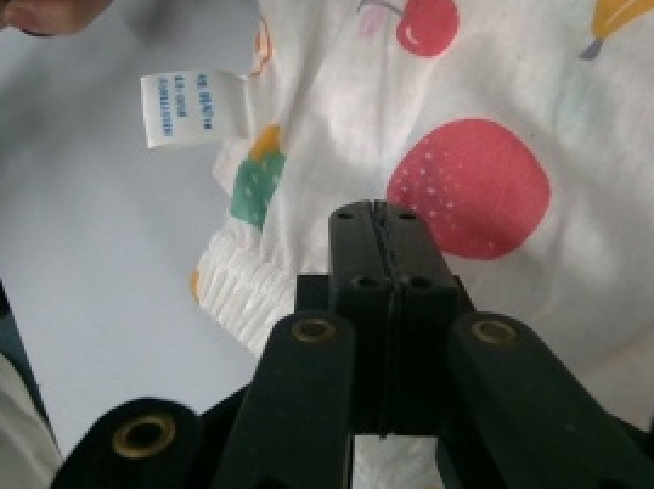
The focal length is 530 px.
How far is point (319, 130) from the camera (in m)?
0.147
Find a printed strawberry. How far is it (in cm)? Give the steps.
Pixel: (465, 186)
Endpoints: (424, 140), (526, 237)
Size in pixels = sqrt((526 - 424)^2 + (237 - 140)^2) = 141 px
True size: about 3.4 cm
Distance = focal length * true size / size in pixels = 530 * 3.4 / 141 = 12.8 cm
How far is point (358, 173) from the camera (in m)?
0.135
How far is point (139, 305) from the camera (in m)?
0.203
